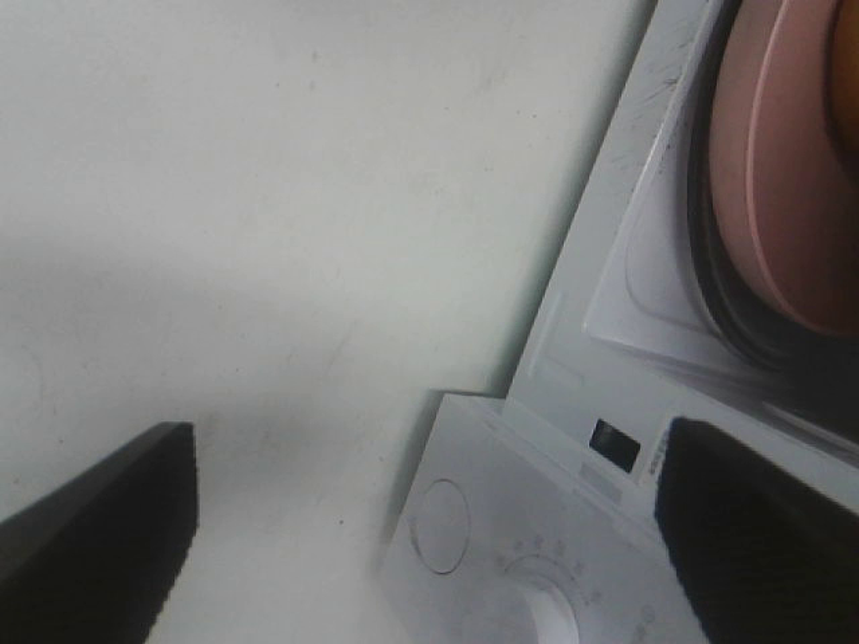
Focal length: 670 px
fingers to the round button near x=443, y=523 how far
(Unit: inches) 6.3 in.
